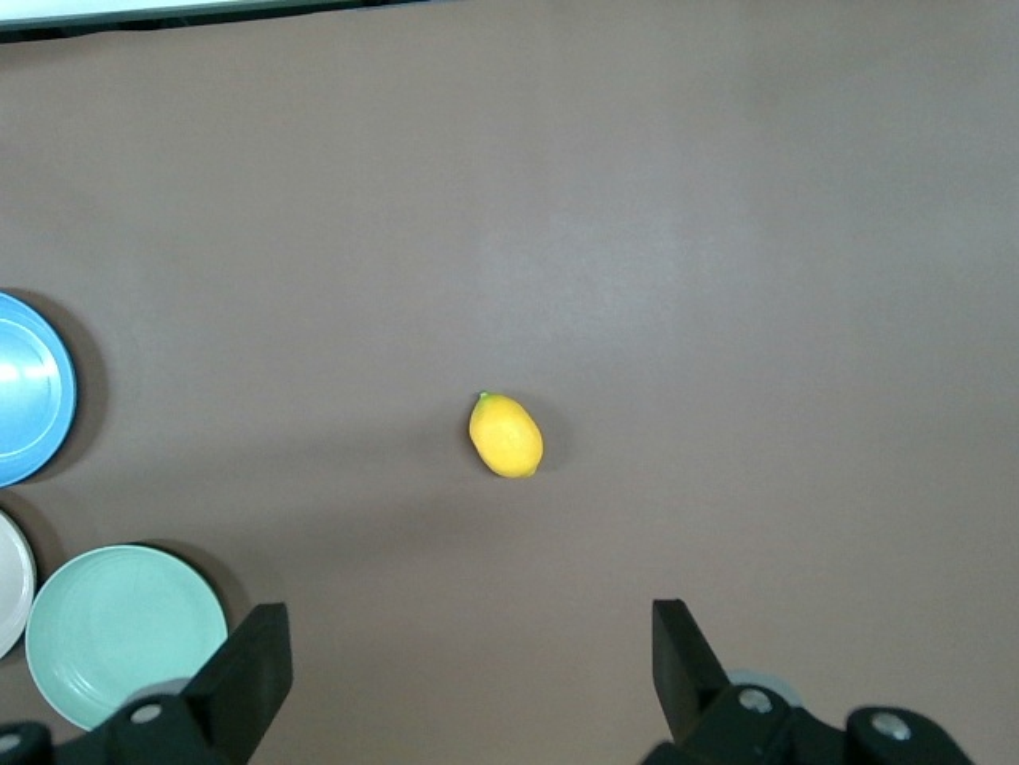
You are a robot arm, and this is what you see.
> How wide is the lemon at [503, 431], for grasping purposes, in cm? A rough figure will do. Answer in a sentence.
The real width of the lemon at [503, 431] is roughly 7 centimeters.
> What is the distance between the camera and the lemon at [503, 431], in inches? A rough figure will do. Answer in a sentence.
The range from the camera to the lemon at [503, 431] is 23 inches.
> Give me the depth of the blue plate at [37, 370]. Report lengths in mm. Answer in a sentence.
In this image, the depth of the blue plate at [37, 370] is roughly 605 millimeters.
